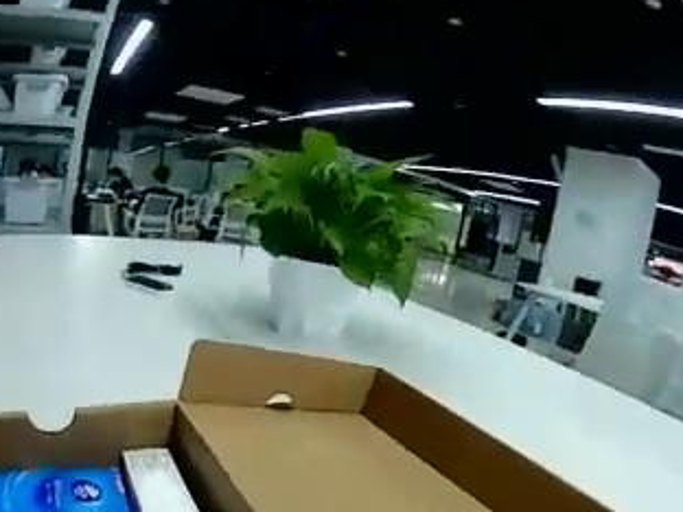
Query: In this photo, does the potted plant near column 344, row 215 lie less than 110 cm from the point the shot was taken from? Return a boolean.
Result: True
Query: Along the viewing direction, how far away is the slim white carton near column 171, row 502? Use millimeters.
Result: 188 mm.
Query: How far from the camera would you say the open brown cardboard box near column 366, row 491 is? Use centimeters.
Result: 21 cm.
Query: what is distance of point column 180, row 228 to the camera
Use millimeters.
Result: 5311 mm.
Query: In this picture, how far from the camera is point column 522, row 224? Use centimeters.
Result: 504 cm.
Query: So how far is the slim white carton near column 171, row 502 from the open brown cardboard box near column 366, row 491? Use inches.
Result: 4 in.
